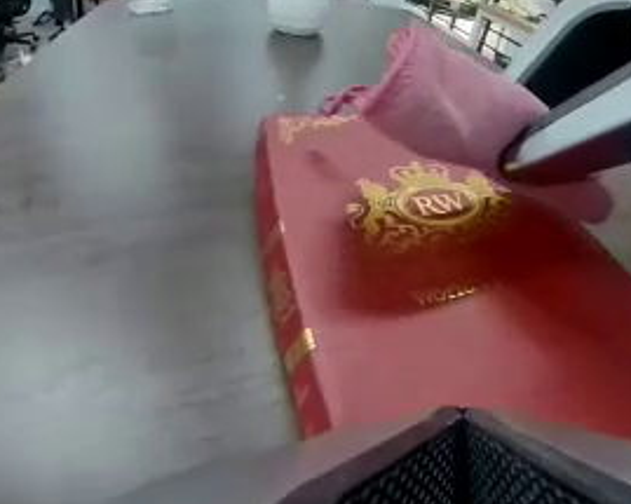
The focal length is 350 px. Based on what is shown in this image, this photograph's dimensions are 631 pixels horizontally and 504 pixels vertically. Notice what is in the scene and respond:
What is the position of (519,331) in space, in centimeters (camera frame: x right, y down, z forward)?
(8.1, 3.5, 12.7)

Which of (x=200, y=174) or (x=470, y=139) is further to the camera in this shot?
(x=200, y=174)

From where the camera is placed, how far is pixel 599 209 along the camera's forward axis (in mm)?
143

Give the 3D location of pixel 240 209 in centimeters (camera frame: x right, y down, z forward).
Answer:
(-5.0, -2.7, 24.8)

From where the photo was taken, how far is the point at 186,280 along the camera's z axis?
0.677ft

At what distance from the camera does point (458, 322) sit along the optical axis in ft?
0.44

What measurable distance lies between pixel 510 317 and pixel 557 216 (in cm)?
9.2

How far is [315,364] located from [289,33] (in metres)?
0.59

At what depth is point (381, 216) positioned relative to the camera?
0.18 m

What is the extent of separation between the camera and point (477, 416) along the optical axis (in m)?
0.10

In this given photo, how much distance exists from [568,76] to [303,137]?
0.515 ft

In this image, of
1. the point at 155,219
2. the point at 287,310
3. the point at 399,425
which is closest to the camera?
the point at 399,425

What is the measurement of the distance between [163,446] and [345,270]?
107 millimetres

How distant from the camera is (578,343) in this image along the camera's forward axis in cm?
11.8

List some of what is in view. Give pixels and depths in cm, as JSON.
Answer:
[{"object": "book", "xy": [475, 280], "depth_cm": 14.8}]

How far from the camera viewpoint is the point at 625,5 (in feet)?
0.30

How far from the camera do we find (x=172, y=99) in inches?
14.32

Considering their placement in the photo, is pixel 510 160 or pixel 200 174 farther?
pixel 200 174
